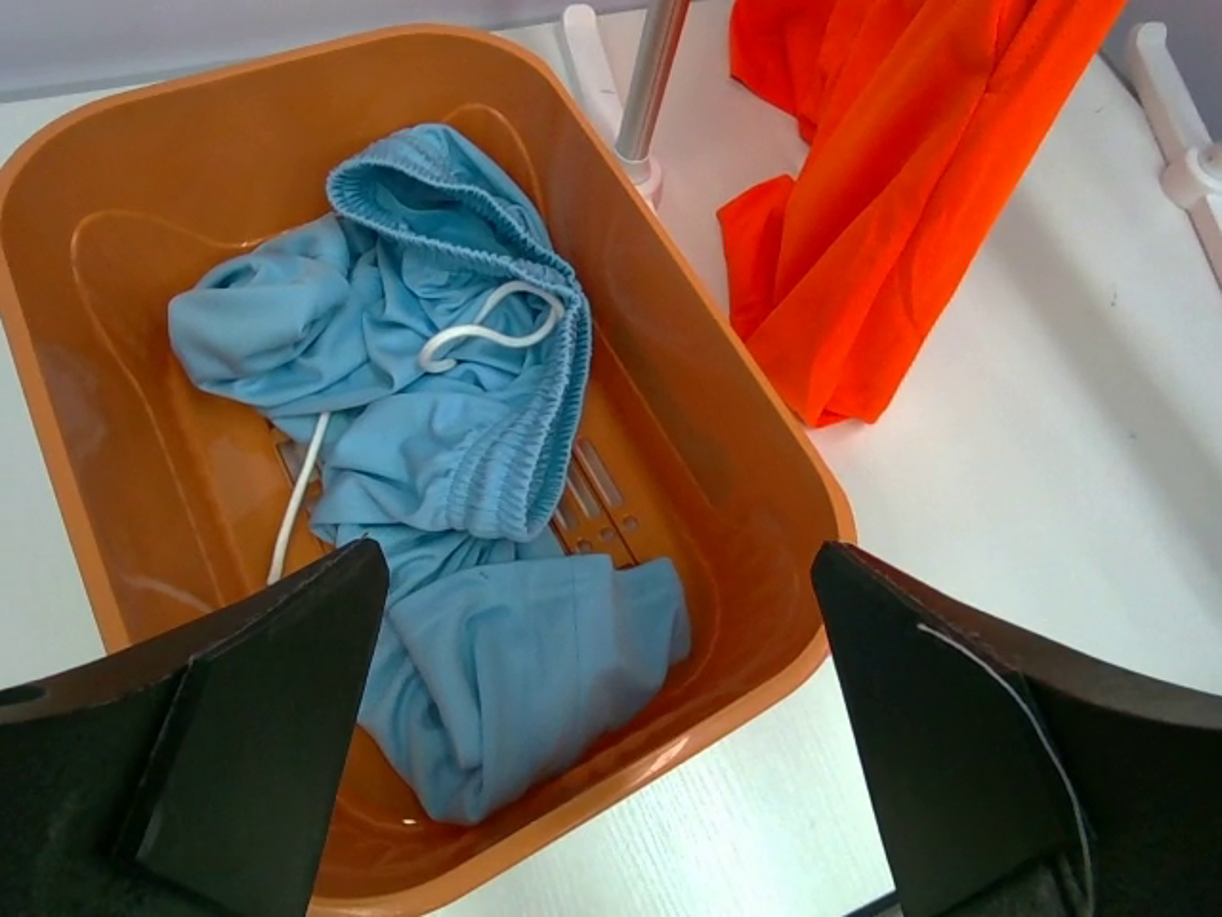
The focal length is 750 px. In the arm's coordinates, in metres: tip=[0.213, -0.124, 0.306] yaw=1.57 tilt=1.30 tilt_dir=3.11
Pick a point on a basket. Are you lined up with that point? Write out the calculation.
Basket: pixel (163, 180)
Going straight down, the gripper lands at: (550, 701)
Error right in the image ≈ -0.214 m
Error up in the image ≈ 0.248 m
Image right, in the arm's axes = (cos(yaw), sin(yaw)) = (cos(1.57), sin(1.57)) = (0.001, 1.000)
Image up, in the arm's axes = (-sin(yaw), cos(yaw)) = (-1.000, 0.001)
Move = error right × image right + error up × image up = -0.214 × (0.001, 1.000) + 0.248 × (-1.000, 0.001) = (-0.248, -0.214) m
New position = tip + move = (0.213, -0.124) + (-0.248, -0.214) = (-0.035, -0.338) m
Distance to move = √((-0.248)² + (-0.214)²) = 0.328 m
Lined up (within 0.02 m)? 0.328 ≥ 0.02, so no
